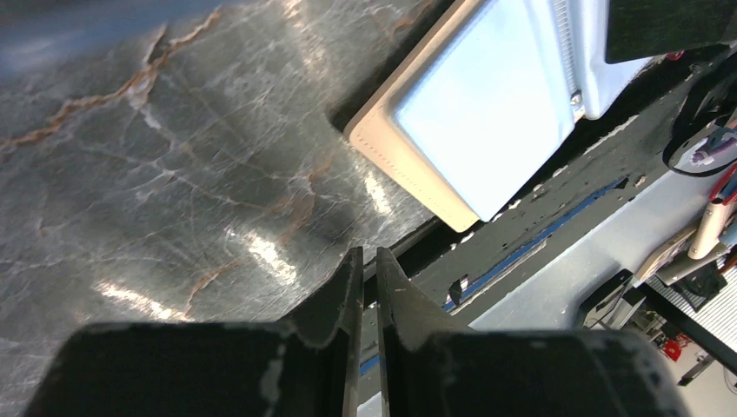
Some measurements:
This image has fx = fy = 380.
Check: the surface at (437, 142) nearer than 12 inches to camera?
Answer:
Yes.
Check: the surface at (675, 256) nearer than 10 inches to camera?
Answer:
No.
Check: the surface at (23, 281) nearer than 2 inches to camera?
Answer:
No.
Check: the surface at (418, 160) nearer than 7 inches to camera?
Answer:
Yes.
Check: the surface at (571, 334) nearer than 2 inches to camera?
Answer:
Yes.
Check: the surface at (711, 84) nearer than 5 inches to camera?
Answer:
No.
